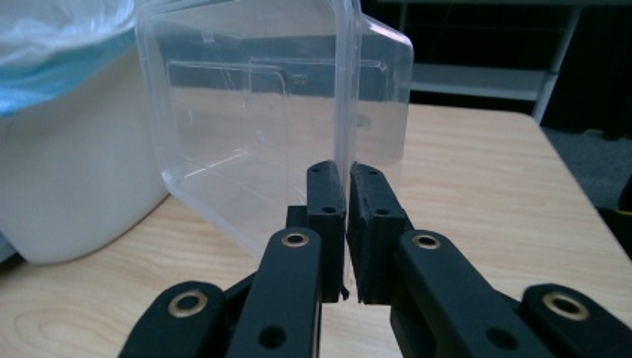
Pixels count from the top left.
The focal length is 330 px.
range delta the point at [568, 257] minus the point at [106, 46] (millimeters): 42
distance the point at [106, 46] to the point at [446, 255] (millimeters): 228
estimated depth of the point at [503, 79] (millimeters): 1638
the point at [33, 23] to the point at [519, 130] dist (millimeters): 492
